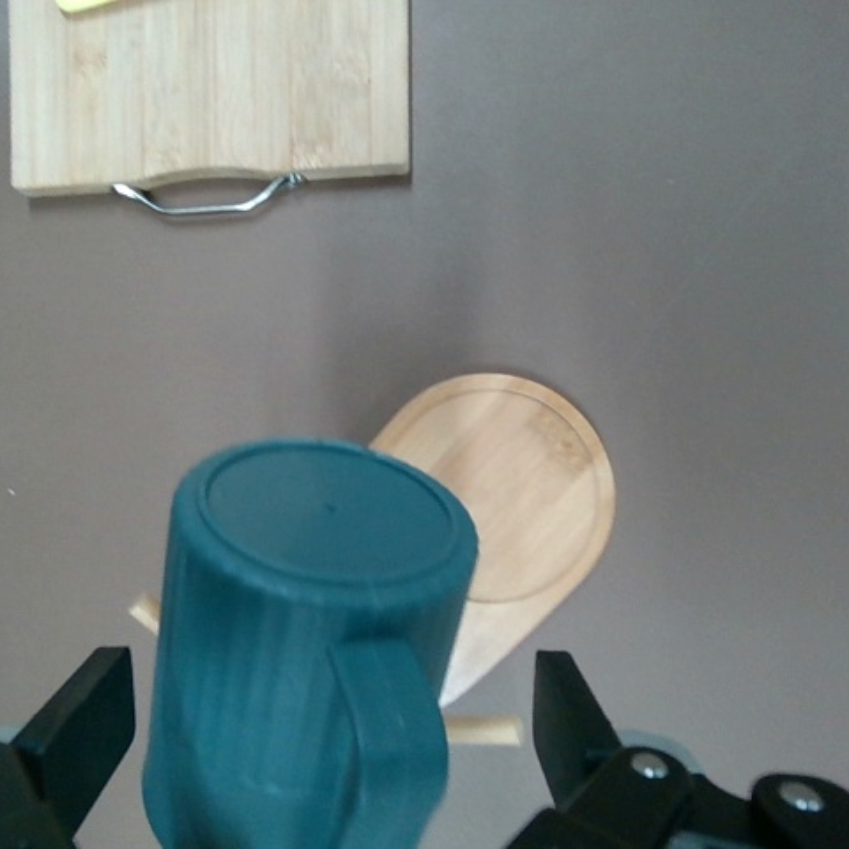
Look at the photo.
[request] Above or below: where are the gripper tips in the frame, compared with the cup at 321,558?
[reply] below
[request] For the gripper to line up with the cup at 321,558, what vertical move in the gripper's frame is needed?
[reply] up 0.036m
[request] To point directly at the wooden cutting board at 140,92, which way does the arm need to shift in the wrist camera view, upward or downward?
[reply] up
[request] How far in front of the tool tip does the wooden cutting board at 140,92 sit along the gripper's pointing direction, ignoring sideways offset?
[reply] 0.255m
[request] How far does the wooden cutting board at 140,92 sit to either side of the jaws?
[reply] left 0.127m
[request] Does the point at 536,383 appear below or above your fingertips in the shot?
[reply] above
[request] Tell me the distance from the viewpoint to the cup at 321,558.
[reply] 0.148m
